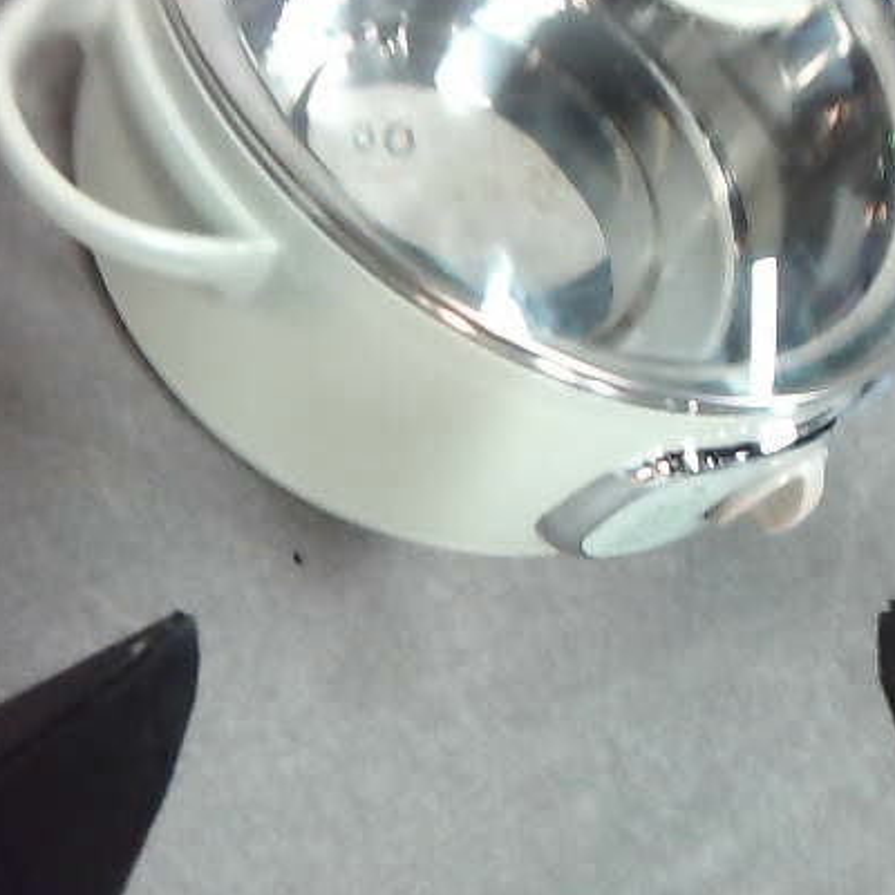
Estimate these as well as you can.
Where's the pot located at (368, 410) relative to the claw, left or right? left
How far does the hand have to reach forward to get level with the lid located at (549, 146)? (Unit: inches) approximately 11.8 inches
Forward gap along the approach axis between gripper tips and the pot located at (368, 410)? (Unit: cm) approximately 11.8 centimetres
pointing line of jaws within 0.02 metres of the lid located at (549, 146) no
